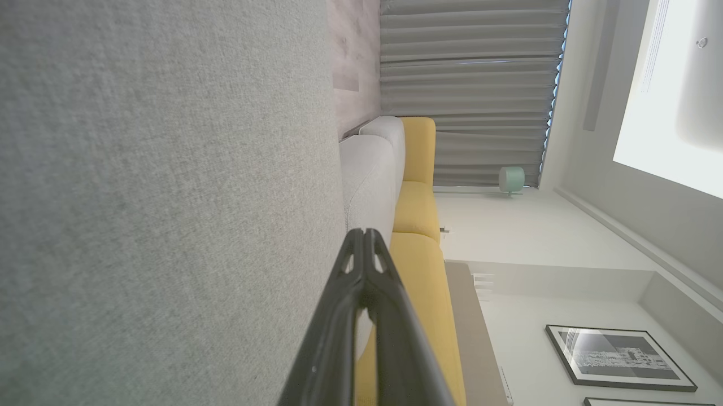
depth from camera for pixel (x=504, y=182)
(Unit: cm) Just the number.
309
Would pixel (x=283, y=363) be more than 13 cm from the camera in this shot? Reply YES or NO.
YES
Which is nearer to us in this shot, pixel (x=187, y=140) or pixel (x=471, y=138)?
pixel (x=187, y=140)
